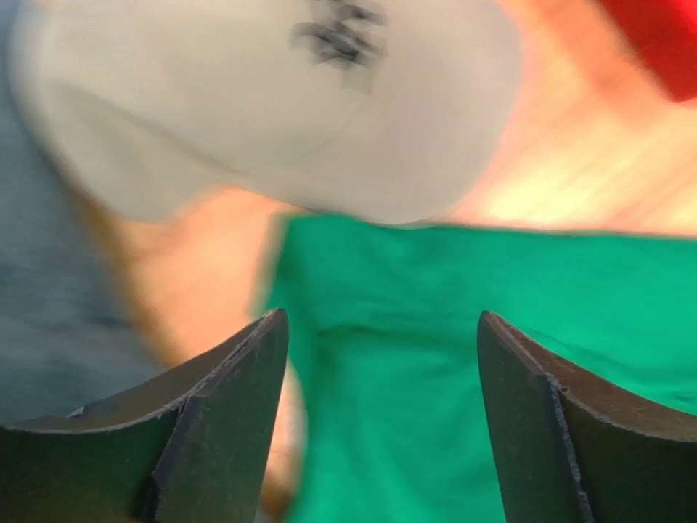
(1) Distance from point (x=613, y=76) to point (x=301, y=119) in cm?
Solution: 20.0 centimetres
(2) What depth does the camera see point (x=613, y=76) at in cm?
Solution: 28.7 centimetres
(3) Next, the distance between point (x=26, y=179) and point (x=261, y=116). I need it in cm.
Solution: 12.5 centimetres
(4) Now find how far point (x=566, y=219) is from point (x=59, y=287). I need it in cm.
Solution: 29.2 centimetres
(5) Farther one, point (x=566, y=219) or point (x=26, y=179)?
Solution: point (x=566, y=219)
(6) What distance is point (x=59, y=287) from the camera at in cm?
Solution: 24.5 centimetres
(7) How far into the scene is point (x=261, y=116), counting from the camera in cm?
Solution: 28.7 centimetres
